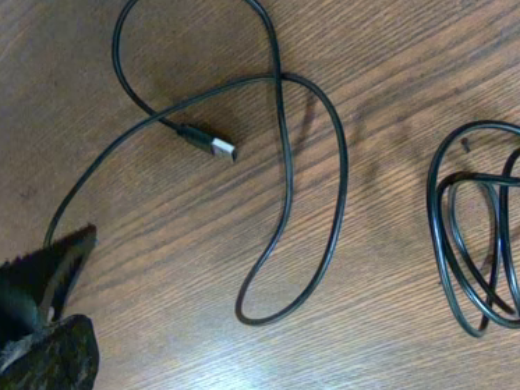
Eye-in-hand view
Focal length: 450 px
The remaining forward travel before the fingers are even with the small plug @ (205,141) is 157 mm.
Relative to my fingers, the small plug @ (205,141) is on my left.
